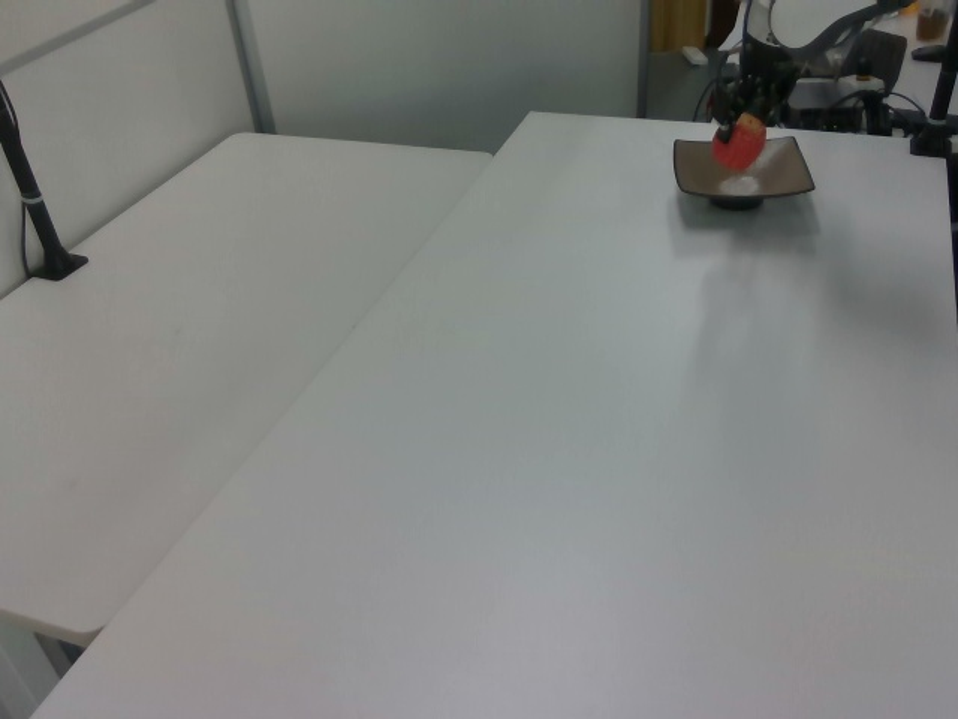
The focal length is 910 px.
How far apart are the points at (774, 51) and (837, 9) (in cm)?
20.9
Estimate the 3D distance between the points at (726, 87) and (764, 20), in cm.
11.1
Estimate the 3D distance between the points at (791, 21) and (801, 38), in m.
0.02
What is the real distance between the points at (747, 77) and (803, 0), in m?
0.23
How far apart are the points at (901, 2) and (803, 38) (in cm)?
11.8
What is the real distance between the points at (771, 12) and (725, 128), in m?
0.27
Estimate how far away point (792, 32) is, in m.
1.08
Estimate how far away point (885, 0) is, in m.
1.00
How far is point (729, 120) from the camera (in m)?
1.34
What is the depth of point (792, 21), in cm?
107.8
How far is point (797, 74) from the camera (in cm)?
133.7
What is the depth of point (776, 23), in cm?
109.7
